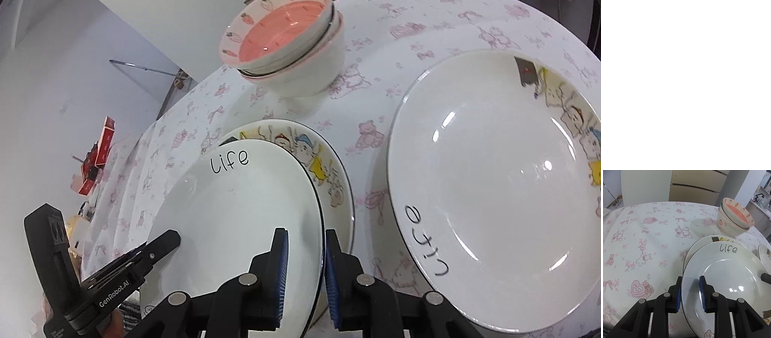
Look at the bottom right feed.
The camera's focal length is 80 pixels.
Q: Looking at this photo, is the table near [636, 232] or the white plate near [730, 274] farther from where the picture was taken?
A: table
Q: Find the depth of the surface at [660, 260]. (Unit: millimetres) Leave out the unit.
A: 165
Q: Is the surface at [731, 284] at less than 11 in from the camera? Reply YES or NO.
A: YES
